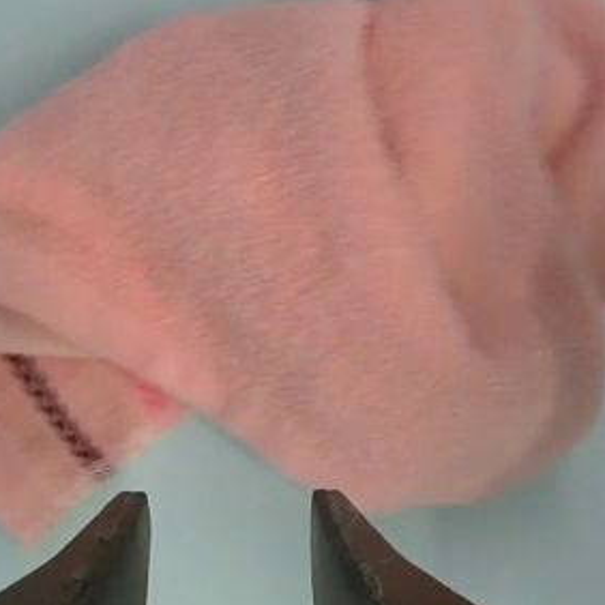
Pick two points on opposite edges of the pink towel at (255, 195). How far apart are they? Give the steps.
Physical size ≈ 16.9 cm
Endpoints: (179, 20), (392, 508)
Size in the image = √((392 - 179)² + (508 - 20)²) = 532 px
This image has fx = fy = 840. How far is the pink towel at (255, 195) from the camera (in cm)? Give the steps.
Depth = focal length · physical size / size in the image = 840 · 16.9 / 532 = 26.7 cm
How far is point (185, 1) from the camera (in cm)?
28.6
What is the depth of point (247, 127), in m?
0.241
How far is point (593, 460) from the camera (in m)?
0.357
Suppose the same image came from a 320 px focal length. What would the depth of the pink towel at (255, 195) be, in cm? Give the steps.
Depth = focal length · physical size / size in the image = 320 · 16.9 / 532 = 10.2 cm
